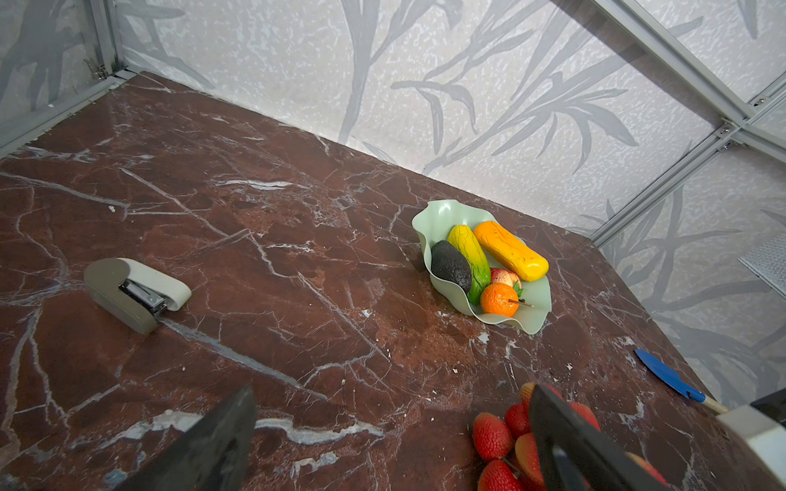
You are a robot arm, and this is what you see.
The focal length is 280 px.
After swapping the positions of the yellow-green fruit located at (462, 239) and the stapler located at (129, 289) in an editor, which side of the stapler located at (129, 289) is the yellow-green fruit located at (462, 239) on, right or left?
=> Left
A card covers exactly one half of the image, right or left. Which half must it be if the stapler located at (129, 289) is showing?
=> Right
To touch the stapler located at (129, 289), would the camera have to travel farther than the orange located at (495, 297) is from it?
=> No
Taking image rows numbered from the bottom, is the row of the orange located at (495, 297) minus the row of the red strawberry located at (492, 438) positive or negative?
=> Positive
